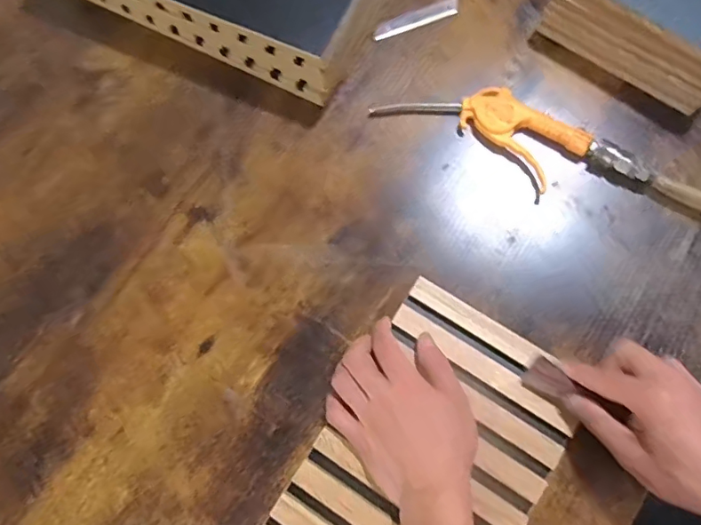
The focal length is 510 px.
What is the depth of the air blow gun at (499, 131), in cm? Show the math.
Edge pixels: (368, 110), (650, 178)
Actual size ≈ 29.3 cm
Apparent size = sqrt((650 - 368)^2 + (178 - 110)^2) = 290 px
Distance = focal length * actual size / apparent size = 510 * 29.3 / 290 = 51.5 cm
